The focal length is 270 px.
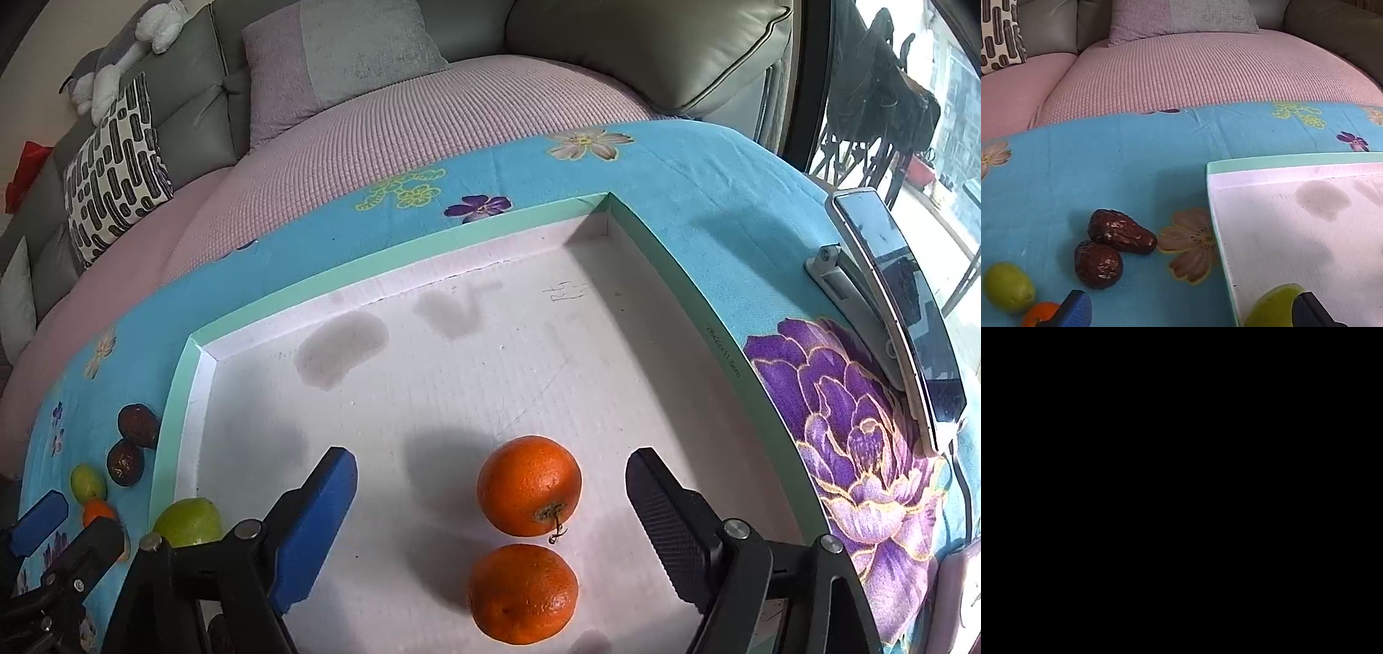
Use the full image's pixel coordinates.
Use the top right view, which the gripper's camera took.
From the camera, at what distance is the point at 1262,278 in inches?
7.02

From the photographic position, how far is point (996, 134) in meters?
0.41

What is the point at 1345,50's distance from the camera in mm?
607

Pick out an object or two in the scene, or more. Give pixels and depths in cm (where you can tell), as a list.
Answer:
- green fruit (1271,325): 12.3 cm
- small orange (1037,316)

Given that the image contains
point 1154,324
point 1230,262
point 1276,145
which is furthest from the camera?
point 1276,145

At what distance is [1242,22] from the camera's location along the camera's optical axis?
671 millimetres

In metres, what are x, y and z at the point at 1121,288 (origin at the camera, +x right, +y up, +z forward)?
(-0.044, -0.089, 0.179)

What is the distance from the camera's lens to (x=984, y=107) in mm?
472

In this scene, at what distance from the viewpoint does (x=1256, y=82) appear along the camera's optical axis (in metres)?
0.45

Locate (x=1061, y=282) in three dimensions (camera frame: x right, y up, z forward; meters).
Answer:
(-0.095, -0.088, 0.182)

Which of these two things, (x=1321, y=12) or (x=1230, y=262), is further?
(x=1321, y=12)

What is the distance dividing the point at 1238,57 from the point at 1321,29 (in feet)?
1.35

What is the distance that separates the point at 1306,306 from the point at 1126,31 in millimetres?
717

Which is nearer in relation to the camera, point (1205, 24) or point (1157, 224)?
point (1157, 224)

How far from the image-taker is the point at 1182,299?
0.17 metres

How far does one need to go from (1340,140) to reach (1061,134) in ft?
1.18

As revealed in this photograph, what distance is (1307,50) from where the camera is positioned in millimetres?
596

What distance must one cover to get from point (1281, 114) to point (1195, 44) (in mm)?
320
